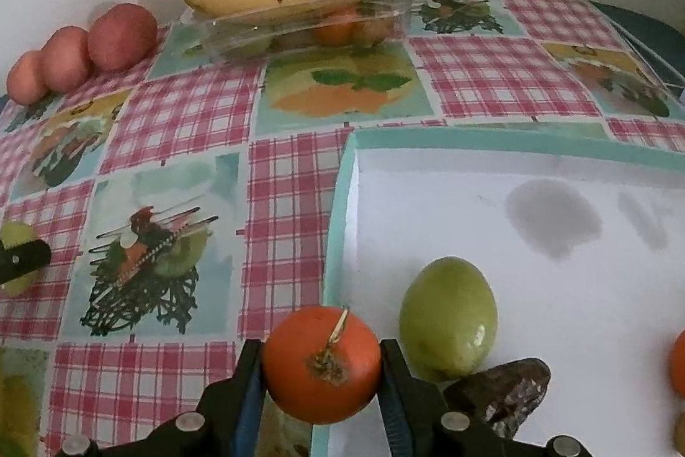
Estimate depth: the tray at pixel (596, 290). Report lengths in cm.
The camera is 15.6cm from the tray at pixel (596, 290).
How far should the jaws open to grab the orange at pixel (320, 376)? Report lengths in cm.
3.4cm
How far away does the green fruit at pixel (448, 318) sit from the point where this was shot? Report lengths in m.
About 0.130m.
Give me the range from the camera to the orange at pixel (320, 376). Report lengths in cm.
The orange at pixel (320, 376) sits about 10.1cm away.
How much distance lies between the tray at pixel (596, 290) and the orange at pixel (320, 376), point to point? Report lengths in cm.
Approximately 15.3cm.
